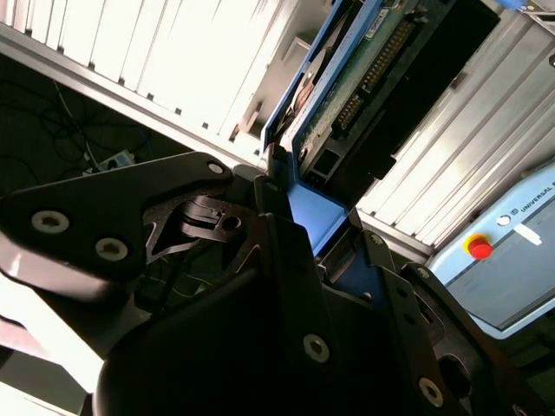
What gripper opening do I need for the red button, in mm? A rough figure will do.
28
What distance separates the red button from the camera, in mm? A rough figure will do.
483
